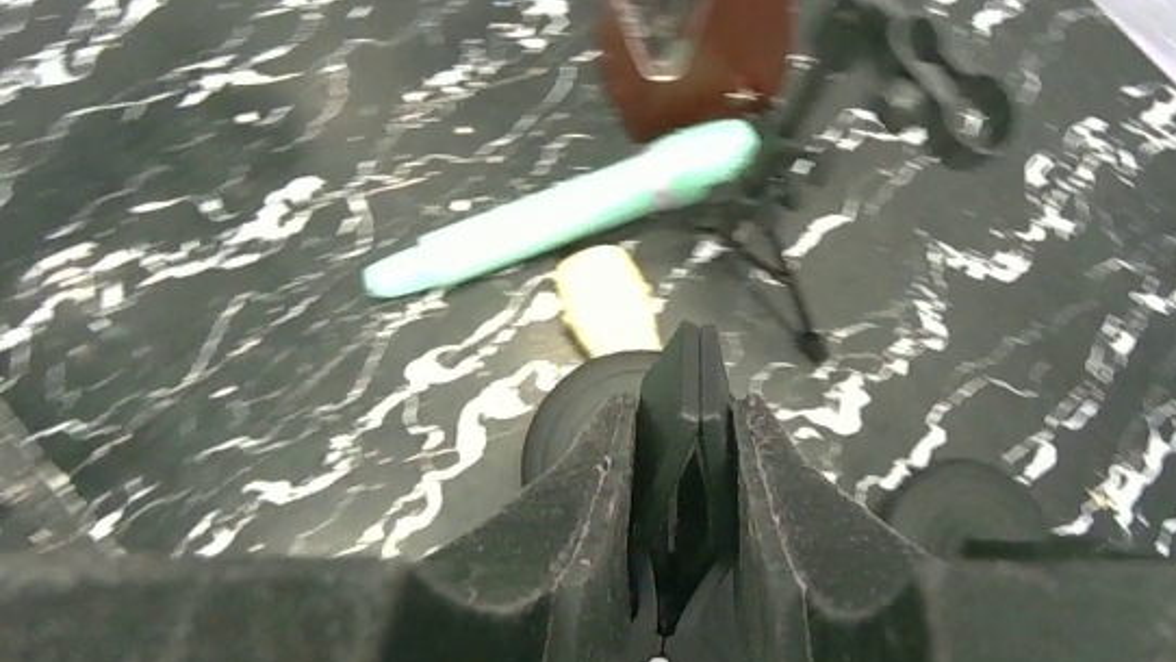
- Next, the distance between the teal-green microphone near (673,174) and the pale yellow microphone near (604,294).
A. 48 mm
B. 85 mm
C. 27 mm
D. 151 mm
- B
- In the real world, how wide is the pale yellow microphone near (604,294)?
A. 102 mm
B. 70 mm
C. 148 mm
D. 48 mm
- D
